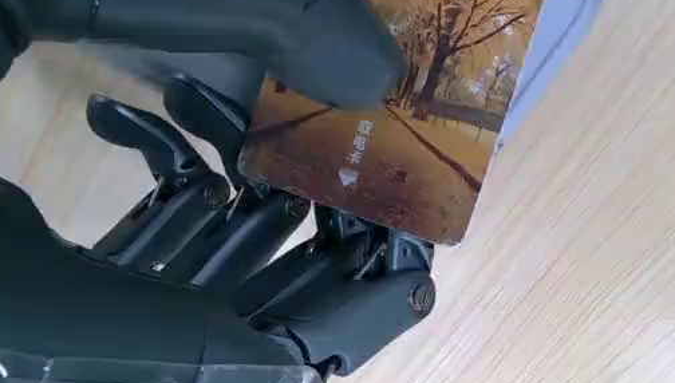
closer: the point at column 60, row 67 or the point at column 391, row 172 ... The point at column 391, row 172
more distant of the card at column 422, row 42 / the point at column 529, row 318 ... The point at column 529, row 318
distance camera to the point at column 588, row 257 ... 21 centimetres
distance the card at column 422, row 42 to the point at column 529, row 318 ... 14 centimetres
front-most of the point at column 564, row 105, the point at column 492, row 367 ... The point at column 564, row 105
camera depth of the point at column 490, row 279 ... 21 centimetres
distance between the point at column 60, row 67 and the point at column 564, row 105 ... 15 centimetres
